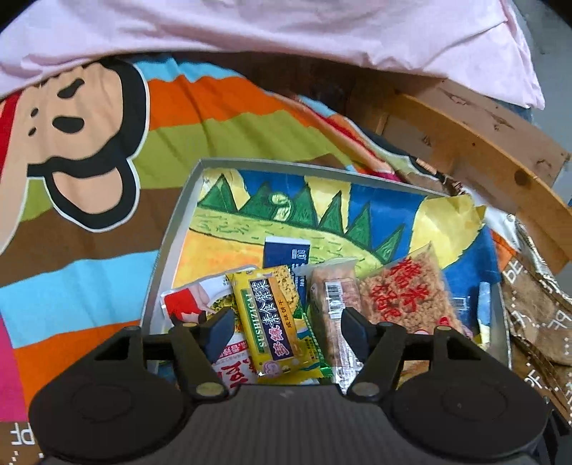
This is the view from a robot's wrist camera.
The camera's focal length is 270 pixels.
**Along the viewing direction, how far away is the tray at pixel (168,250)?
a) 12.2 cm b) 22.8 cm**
b) 22.8 cm

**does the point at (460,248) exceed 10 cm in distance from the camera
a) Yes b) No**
a) Yes

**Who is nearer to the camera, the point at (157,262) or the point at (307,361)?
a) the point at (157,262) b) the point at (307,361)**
b) the point at (307,361)

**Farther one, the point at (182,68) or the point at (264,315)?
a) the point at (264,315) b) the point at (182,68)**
b) the point at (182,68)

